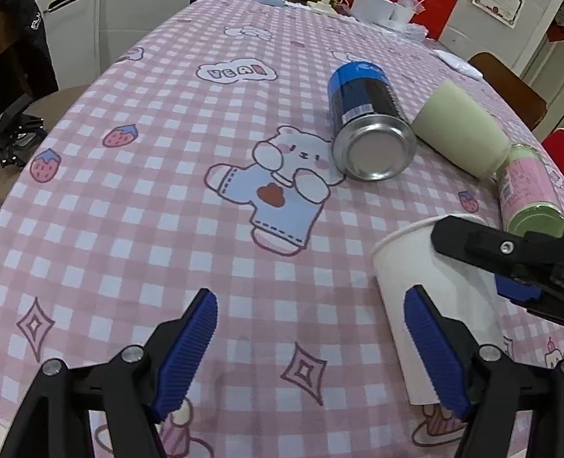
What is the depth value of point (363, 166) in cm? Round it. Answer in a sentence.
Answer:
The photo places point (363, 166) at a depth of 23 cm.
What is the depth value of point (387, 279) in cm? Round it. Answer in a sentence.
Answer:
The photo places point (387, 279) at a depth of 15 cm.
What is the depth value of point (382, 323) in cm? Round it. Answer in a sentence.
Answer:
The photo places point (382, 323) at a depth of 17 cm.
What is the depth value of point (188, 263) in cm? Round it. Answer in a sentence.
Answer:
The photo places point (188, 263) at a depth of 17 cm.
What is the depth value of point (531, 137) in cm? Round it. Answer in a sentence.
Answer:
The photo places point (531, 137) at a depth of 53 cm.
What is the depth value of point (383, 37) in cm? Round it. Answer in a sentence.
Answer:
The photo places point (383, 37) at a depth of 64 cm.
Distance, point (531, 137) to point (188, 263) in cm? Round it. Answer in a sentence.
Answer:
Measured in 3D, the distance from point (531, 137) to point (188, 263) is 77 cm.
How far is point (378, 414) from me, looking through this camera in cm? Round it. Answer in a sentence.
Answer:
In this image, the depth of point (378, 414) is roughly 14 cm.
